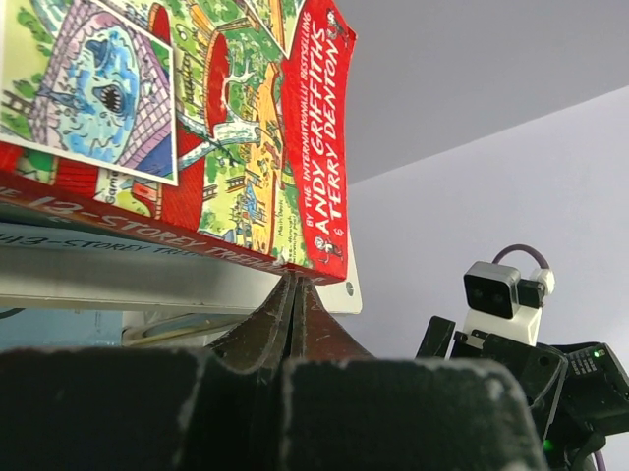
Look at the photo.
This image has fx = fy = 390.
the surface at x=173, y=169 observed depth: 4in
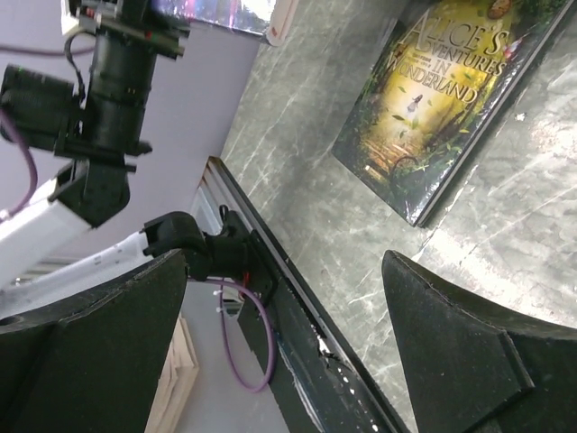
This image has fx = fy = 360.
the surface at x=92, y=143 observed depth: 14in
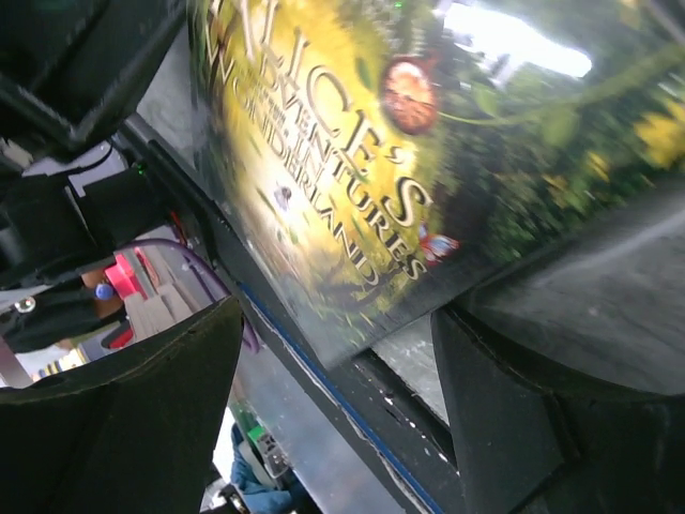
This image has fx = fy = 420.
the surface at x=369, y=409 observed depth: 10in
